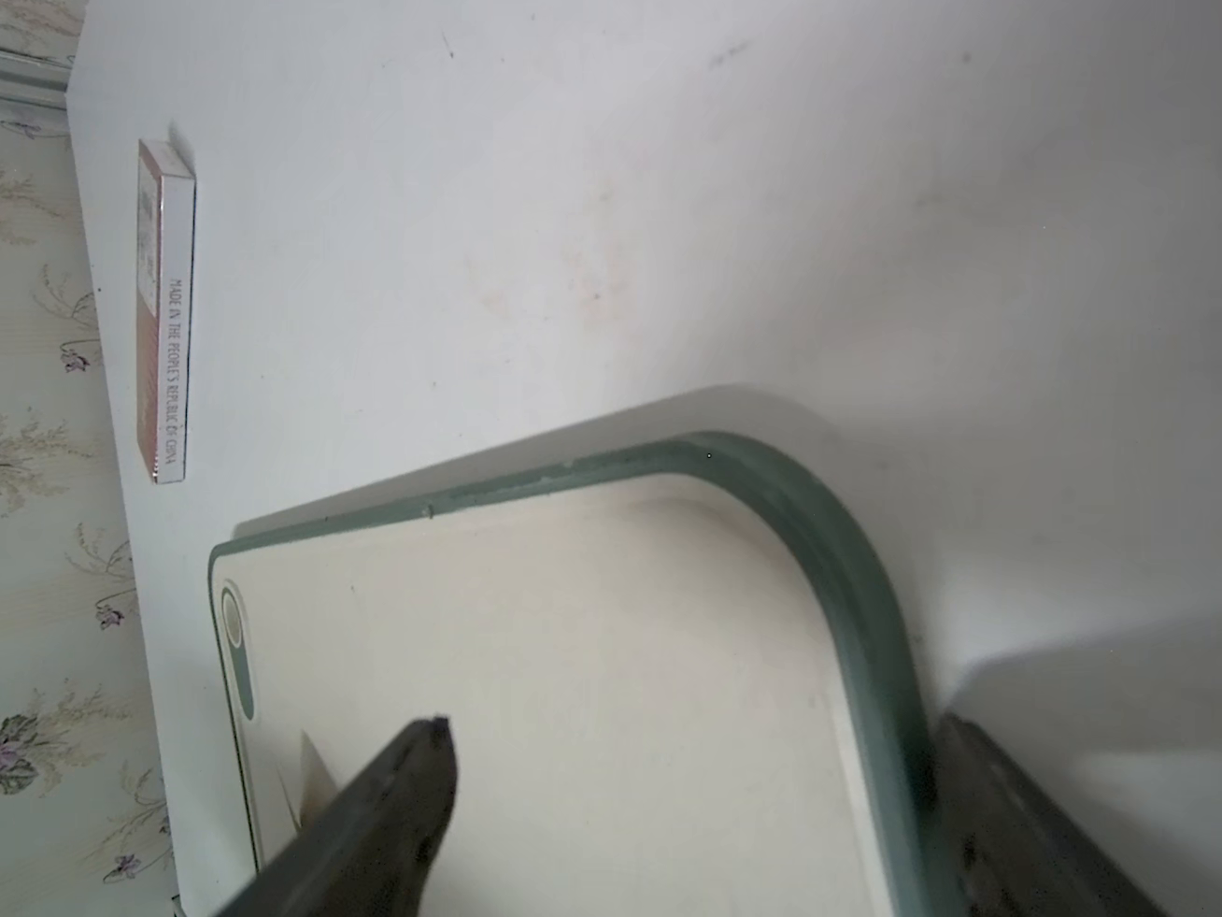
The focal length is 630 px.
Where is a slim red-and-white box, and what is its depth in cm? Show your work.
Pixel: (164, 178)
Edges: (166, 142), (166, 482)
Apparent size = 482 − 142 = 340 px
Physical size ≈ 19.0 cm
Distance from the camera = focal length × physical size / apparent size = 630 × 19.0 / 340 = 35.2 cm
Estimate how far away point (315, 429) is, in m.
0.24
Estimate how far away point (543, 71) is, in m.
0.14
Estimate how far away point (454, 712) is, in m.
0.18
